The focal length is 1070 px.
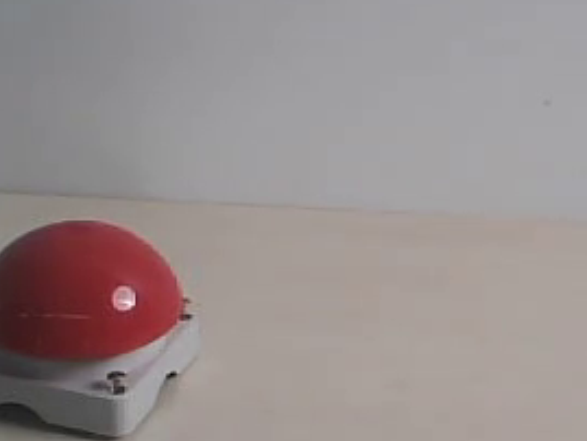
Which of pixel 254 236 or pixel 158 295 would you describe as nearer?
pixel 158 295

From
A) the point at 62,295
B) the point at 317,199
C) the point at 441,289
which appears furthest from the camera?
the point at 317,199

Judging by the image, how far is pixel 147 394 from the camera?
0.483 metres

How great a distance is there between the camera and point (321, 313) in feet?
1.895

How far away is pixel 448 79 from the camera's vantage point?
65.2 centimetres

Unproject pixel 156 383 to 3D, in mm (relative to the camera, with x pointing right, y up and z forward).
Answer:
(-62, -74, 492)

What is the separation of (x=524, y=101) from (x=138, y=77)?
0.236 metres

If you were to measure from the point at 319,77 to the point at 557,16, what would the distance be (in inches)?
5.77

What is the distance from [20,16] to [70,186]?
11.1 cm

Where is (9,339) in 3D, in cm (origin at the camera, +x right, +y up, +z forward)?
(-11.9, -5.1, 47.2)

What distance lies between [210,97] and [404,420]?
27.2 centimetres

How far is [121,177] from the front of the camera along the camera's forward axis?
0.709m

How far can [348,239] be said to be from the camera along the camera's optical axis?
0.662 metres

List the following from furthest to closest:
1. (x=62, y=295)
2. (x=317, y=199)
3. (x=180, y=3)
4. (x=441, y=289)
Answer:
(x=317, y=199), (x=180, y=3), (x=441, y=289), (x=62, y=295)

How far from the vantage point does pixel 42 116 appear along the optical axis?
69.6cm

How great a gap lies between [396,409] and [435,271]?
14.6 cm

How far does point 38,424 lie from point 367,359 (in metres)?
0.158

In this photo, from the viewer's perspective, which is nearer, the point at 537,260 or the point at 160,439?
the point at 160,439

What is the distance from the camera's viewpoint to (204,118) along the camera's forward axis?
683 mm

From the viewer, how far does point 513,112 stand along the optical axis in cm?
65.7

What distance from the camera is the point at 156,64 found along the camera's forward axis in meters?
0.670

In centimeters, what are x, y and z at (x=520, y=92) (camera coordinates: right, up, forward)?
(13.8, 7.8, 65.1)

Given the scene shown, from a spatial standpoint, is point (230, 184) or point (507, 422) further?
point (230, 184)
